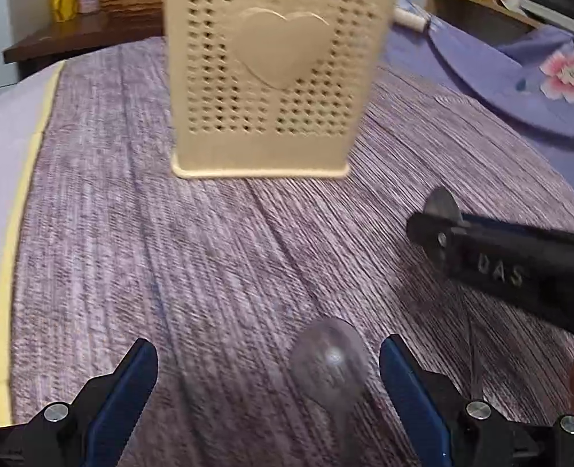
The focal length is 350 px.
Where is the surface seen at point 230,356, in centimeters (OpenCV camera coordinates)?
(-2.5, 5.6, 15.1)

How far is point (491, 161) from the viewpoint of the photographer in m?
0.34

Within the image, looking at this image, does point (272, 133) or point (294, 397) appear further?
point (272, 133)

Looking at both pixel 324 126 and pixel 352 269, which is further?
pixel 324 126

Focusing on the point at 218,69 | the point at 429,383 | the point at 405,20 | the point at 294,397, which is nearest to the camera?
the point at 429,383

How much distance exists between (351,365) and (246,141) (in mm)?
156

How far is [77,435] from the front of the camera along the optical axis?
0.06 metres

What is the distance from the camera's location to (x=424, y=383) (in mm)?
83

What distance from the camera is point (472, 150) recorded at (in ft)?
1.15

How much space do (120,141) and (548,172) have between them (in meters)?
0.49

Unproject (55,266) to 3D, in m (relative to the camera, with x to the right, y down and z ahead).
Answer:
(-0.133, 0.018, 0.170)

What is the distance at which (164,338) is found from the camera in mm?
152

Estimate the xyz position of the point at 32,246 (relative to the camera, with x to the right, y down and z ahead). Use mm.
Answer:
(-156, 7, 175)

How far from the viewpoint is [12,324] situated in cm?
13.8

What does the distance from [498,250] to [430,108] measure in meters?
0.38

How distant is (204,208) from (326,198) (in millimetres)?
84

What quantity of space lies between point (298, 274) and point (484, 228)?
0.340ft

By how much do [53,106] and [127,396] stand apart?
36.2 cm

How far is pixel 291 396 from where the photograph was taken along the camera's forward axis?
0.463 ft

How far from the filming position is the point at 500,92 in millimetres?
623

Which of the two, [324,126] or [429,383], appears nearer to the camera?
[429,383]

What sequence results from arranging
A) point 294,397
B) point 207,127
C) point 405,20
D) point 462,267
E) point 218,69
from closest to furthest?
point 462,267
point 294,397
point 218,69
point 207,127
point 405,20

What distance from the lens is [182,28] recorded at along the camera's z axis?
0.546ft
